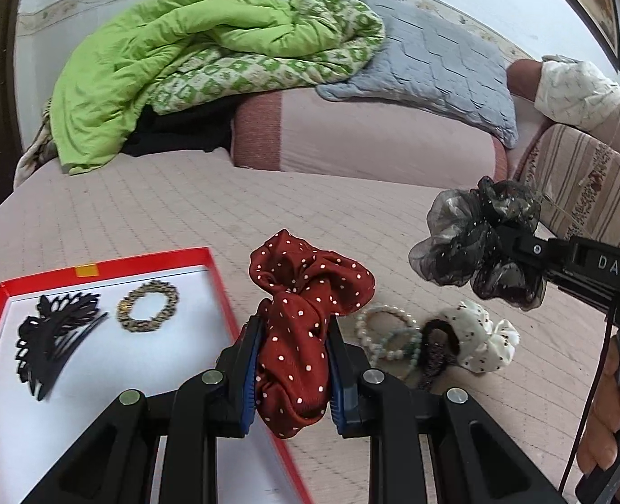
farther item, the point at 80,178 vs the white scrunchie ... point at 80,178
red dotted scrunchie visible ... True
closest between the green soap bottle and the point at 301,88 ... Not in this picture
